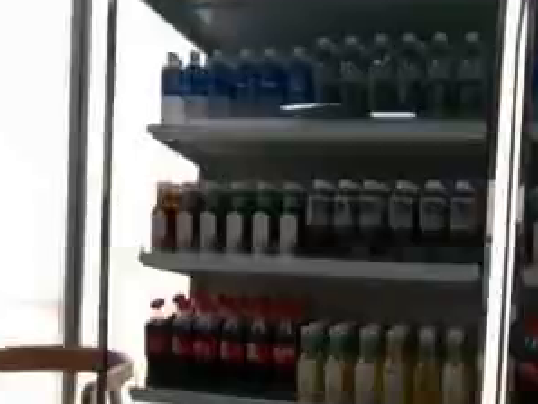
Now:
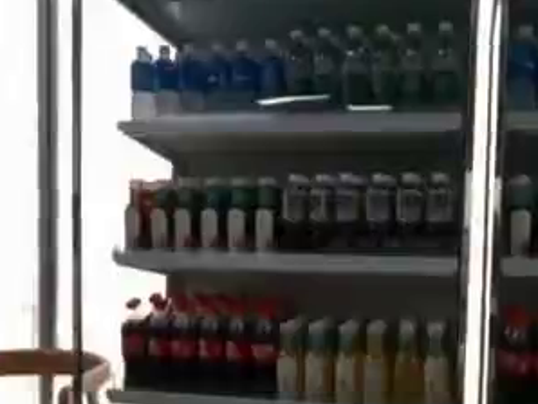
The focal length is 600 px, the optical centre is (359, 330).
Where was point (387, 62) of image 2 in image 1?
[413, 70]
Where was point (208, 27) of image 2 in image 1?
[237, 34]
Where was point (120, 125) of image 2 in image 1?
[150, 128]
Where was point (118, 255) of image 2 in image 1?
[144, 255]
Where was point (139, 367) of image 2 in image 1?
[162, 366]
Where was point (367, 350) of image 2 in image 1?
[386, 355]
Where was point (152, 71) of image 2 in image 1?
[182, 76]
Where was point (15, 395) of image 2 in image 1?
[39, 390]
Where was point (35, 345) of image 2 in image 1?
[61, 342]
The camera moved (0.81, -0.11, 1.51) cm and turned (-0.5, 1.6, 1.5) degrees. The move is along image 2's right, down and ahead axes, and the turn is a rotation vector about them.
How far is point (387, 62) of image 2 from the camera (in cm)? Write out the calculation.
Match in image 1: (413, 70)
Lens distortion: small
Without the rotation = (413, 70) rotated by (0.5, -1.6, -1.5) degrees = (389, 63)
Disparity in x = 389 − 387 = 2 px, too small to triangulate
Depth by eye ≈ 143.9 cm
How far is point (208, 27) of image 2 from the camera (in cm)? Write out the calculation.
Match in image 1: (237, 34)
Lens distortion: small
Without the rotation = (237, 34) rotated by (0.5, -1.6, -1.5) degrees = (211, 29)
Disparity in x = 211 − 208 = 3 px, too small to triangulate
Depth by eye ≈ 176.5 cm
